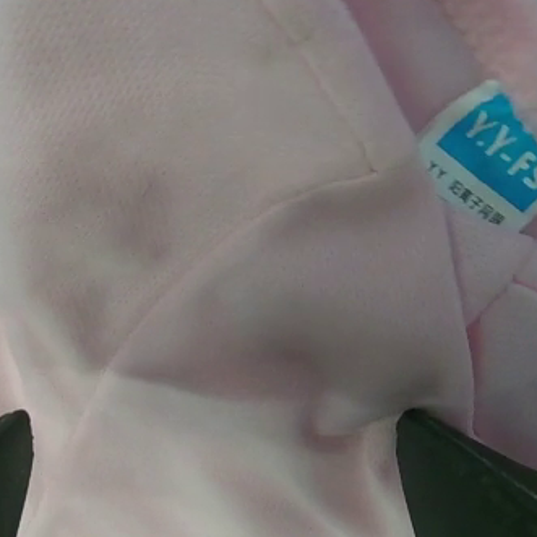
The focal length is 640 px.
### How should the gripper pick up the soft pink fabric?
Pinch a fold gently

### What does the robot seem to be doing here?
Handling a pink garment

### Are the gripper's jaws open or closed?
Open

